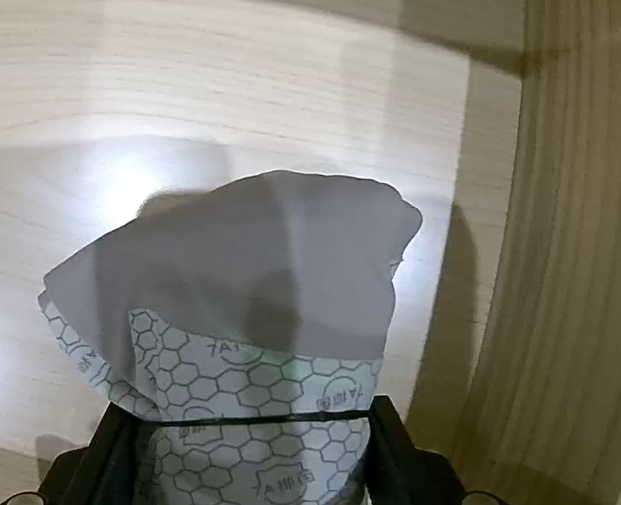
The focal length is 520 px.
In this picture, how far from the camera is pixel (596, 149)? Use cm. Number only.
11.5

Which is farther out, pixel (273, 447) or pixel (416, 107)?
pixel (416, 107)

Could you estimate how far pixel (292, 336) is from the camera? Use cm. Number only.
9.7

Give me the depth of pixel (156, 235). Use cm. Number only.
9.9

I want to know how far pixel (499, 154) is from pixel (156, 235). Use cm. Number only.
10.8

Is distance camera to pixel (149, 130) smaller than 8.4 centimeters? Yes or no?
no

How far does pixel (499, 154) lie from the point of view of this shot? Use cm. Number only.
15.2

